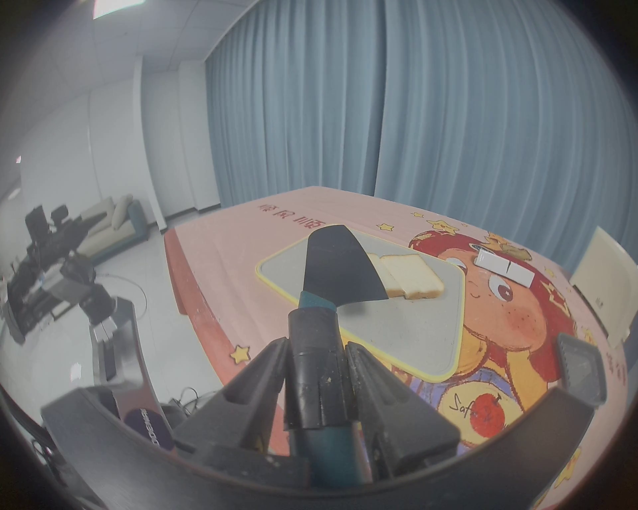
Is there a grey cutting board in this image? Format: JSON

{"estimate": true}

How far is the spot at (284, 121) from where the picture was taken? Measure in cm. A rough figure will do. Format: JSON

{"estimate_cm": 122}

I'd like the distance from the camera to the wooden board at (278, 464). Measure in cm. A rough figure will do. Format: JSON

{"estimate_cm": null}

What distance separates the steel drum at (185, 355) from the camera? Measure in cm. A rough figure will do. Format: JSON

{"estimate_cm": null}

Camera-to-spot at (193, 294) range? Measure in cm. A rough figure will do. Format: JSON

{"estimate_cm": 19}

